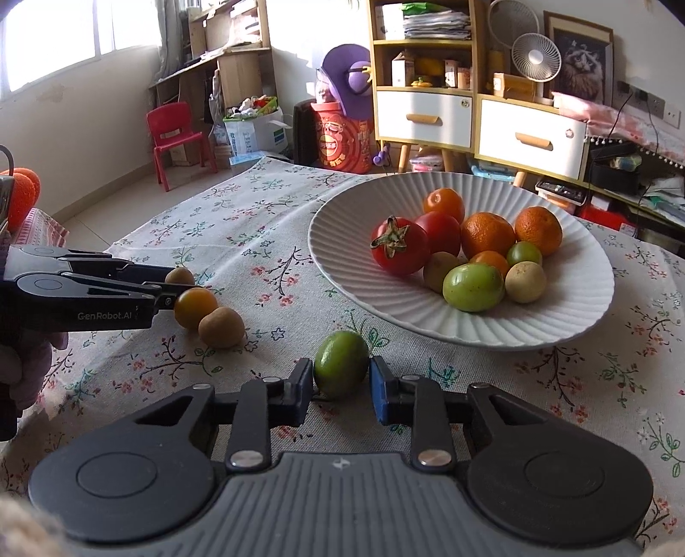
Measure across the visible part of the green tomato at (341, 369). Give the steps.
Real span ≈ 3.0 cm
Edges: (341, 330), (341, 397)
Span in pixels = 397 - 330 = 67 px
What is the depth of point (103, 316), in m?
0.129
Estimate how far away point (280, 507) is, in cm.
4.3
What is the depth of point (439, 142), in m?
0.981
